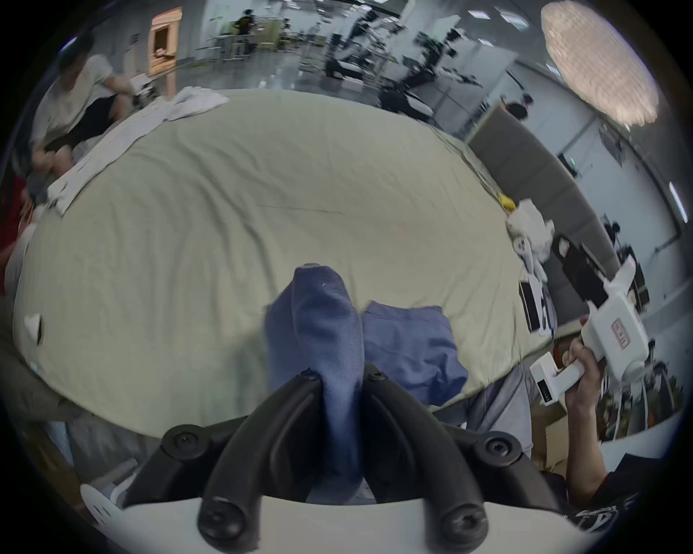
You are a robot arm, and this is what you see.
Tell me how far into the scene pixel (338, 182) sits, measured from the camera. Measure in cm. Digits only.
40.8
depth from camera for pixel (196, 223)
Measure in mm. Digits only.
275
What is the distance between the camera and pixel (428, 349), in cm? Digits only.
28.0
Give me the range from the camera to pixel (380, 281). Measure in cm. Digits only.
33.3
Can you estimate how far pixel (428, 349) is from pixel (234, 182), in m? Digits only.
0.454
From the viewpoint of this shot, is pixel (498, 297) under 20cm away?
no
